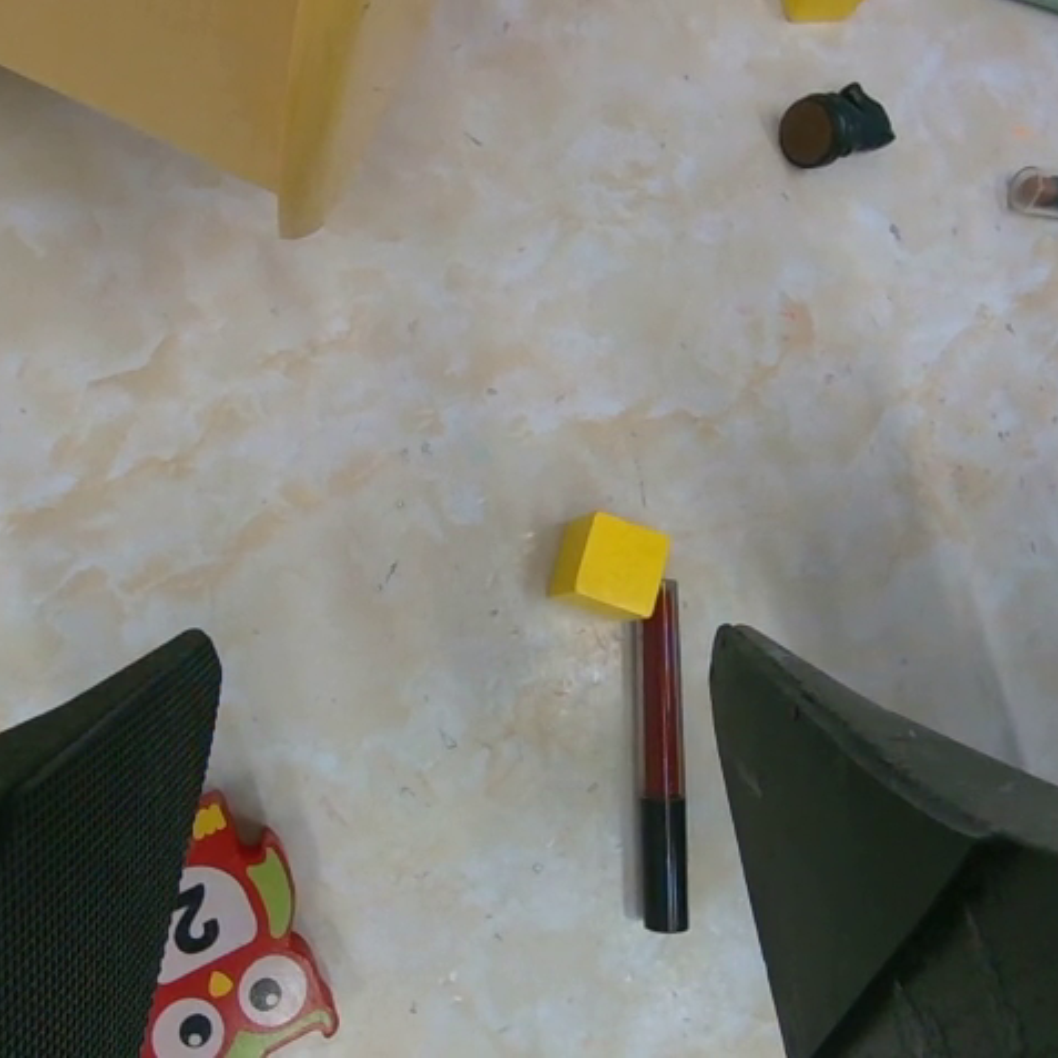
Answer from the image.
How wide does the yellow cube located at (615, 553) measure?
Roughly 3.0 cm.
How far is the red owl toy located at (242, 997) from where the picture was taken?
Roughly 24.5 cm.
